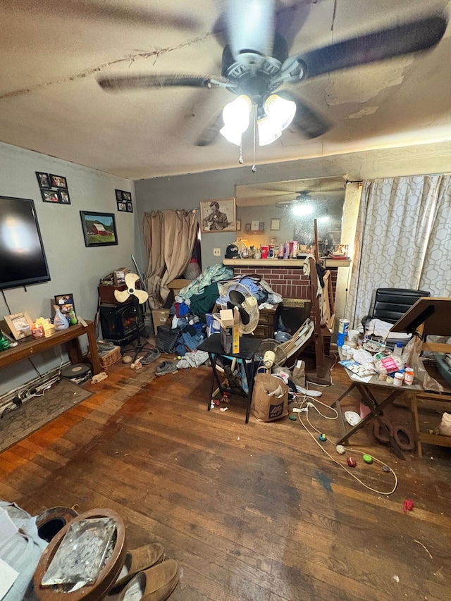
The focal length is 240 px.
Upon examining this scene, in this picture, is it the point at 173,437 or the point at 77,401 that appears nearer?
the point at 173,437

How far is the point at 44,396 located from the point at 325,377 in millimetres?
3019

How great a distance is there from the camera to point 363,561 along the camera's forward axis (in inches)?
46.3

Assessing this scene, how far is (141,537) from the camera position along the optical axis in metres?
1.29

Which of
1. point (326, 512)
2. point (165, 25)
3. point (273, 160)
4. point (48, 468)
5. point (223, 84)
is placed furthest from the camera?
point (273, 160)

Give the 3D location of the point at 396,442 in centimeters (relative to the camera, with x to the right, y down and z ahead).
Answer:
(128, 106, 177)

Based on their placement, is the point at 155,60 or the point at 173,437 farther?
the point at 173,437

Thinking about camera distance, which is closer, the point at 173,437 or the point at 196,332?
the point at 173,437

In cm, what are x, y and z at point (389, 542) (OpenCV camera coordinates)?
(86, 127, 124)

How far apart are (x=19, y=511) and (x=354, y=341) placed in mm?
2851

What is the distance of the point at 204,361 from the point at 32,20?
2879mm

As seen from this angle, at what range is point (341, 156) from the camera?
278cm

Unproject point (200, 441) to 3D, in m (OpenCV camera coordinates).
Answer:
(-0.20, 1.12, 1.88)

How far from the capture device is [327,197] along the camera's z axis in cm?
291

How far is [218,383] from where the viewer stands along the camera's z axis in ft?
7.75

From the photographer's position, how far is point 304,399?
231 cm

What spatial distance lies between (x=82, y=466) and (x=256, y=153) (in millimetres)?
3314

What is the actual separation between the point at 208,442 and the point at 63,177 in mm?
3235

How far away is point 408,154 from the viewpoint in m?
2.53

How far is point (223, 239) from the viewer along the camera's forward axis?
3.51 meters

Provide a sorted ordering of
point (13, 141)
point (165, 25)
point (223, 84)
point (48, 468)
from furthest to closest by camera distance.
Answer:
1. point (13, 141)
2. point (48, 468)
3. point (223, 84)
4. point (165, 25)

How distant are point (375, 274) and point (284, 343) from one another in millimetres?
1429

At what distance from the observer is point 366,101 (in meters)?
1.60
